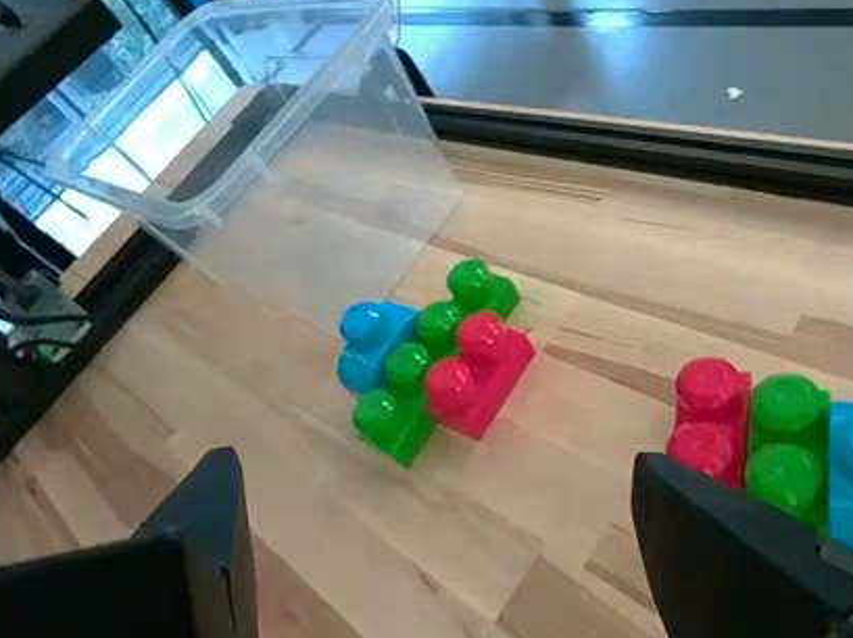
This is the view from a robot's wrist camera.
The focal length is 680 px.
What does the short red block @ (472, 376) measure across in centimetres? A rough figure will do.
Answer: 4 centimeters
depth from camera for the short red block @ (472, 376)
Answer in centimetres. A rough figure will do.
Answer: 36 centimeters
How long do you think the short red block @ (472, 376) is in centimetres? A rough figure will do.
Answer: 6 centimeters
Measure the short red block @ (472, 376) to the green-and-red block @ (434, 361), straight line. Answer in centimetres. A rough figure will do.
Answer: 3 centimeters
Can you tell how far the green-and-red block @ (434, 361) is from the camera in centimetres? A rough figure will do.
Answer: 38 centimeters
